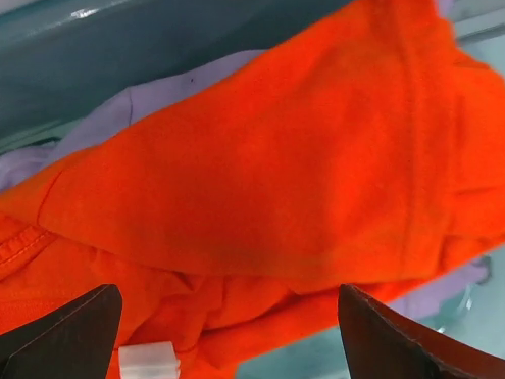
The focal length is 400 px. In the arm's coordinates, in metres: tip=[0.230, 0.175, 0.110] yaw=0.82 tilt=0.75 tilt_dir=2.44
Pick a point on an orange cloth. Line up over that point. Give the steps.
Orange cloth: at (363, 156)
Spot straight below the gripper: (232, 278)
Gap right in the image ≈ 0.054 m
Gap up in the image ≈ 0.053 m
Image right, in the arm's axes = (cos(yaw), sin(yaw)) = (cos(0.82), sin(0.82)) = (0.682, 0.731)
Image up, in the arm's axes = (-sin(yaw), cos(yaw)) = (-0.731, 0.682)
Move = gap right × image right + gap up × image up = 0.054 × (0.682, 0.731) + 0.053 × (-0.731, 0.682) = (-0.002, 0.076) m
Goal = tip + move = (0.230, 0.175) + (-0.002, 0.076) = (0.228, 0.251) m
Length of the move = √((-0.002)² + 0.076²) = 0.076 m
Already lined up (within 0.02 m)? 0.076 ≥ 0.02, so no
